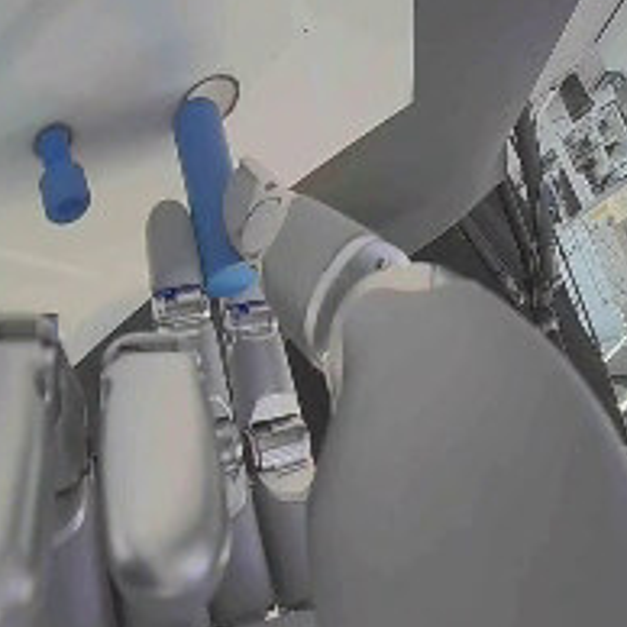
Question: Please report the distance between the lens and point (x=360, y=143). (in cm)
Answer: 24.0 cm

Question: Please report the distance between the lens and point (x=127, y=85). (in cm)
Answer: 11.3 cm

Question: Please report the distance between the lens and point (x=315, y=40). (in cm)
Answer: 14.7 cm

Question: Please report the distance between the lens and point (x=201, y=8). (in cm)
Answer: 10.9 cm

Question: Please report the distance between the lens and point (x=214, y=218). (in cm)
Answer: 12.5 cm

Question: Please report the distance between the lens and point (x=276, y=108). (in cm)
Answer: 16.8 cm

